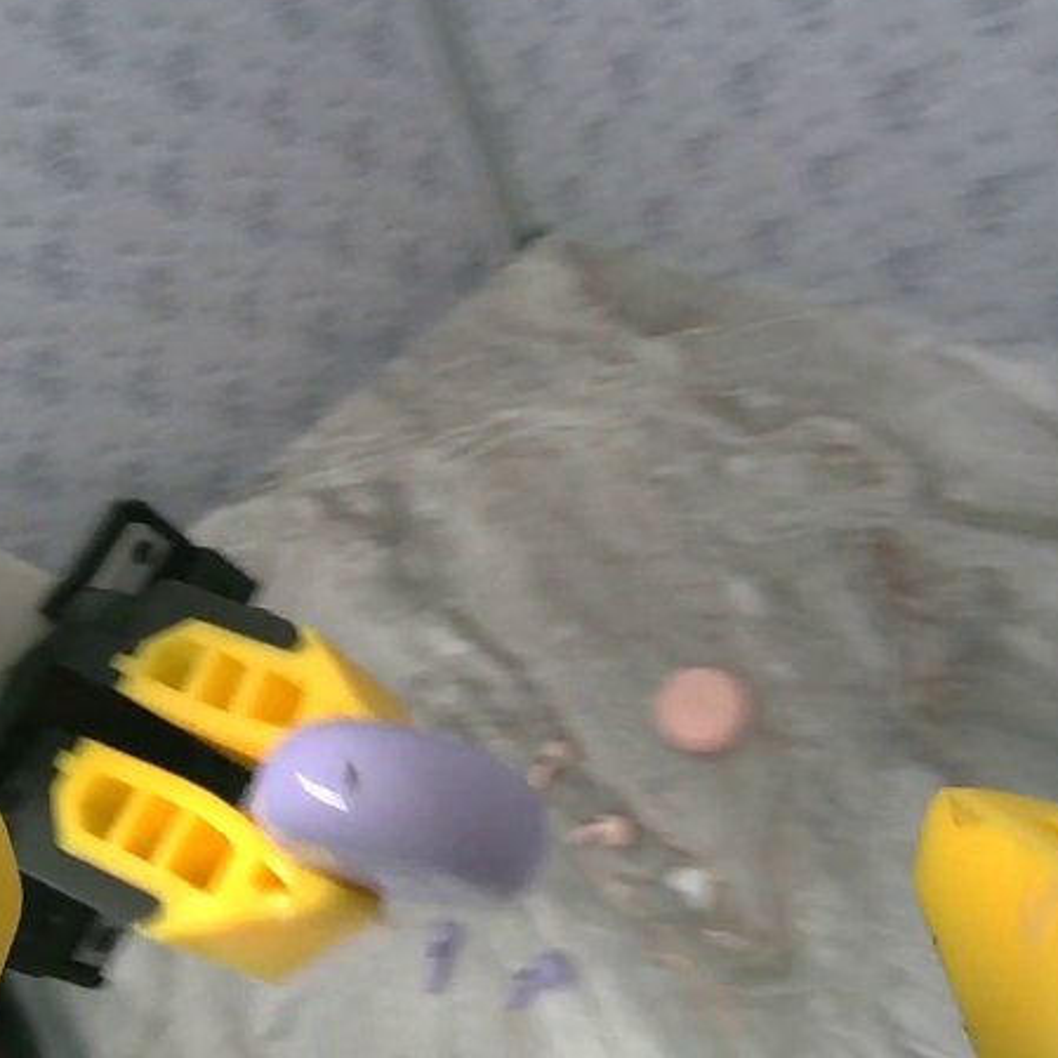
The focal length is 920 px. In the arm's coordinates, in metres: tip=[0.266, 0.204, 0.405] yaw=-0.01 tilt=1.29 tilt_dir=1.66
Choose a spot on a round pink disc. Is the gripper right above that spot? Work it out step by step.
Round pink disc: pixel (705, 708)
Spot straight below the gripper: below the image
Offset right in the image ≈ 0.017 m
Offset up in the image ≈ 0.250 m
Image right, in the arm's axes = (cos(yaw), sin(yaw)) = (cos(-0.01), sin(-0.01)) = (1.000, -0.010)
Image up, in the arm's axes = (-sin(yaw), cos(yaw)) = (0.010, 1.000)
Move = offset right * image right + offset up * image up = 0.017 * (1.000, -0.010) + 0.250 * (0.010, 1.000) = (0.019, 0.250) m
Target = tip + move = (0.266, 0.204) + (0.019, 0.250) = (0.285, 0.454) m
Distance to move = sqrt(0.019^2 + 0.250^2) = 0.251 m
Lined up (within 0.02 m)? 0.251 >= 0.02, so no
